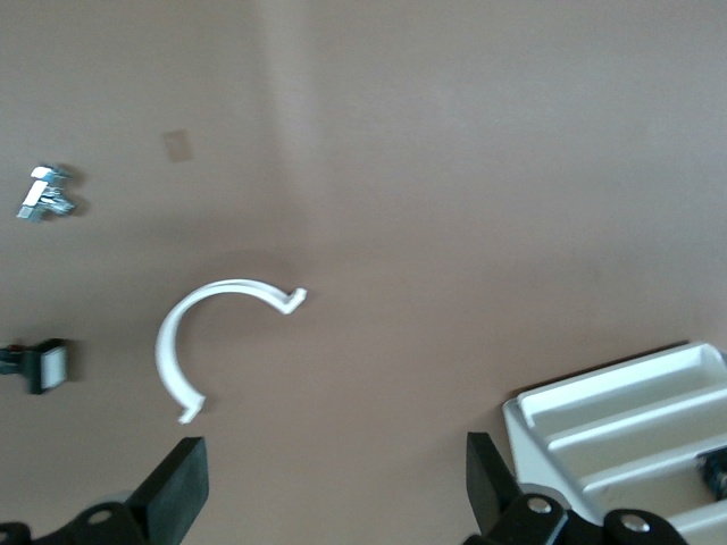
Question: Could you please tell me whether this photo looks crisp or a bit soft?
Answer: A bit soft

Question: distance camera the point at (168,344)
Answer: The point at (168,344) appears at a camera distance of 47.4 centimetres.

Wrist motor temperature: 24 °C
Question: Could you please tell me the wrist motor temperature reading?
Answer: 24 °C

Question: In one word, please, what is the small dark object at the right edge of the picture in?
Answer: Tray

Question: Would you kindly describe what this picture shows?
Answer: A white curved piece lies on a plain beige-grey surface, with a white ridged tray at the lower right, small metallic and black items at the left, and dark gripper fingers along the bottom edge.

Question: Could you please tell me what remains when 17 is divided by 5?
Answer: A remainder of 2

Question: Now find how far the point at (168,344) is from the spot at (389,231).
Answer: The Euclidean distance from the spot at (389,231) to the point at (168,344) measures 26.8 centimetres.

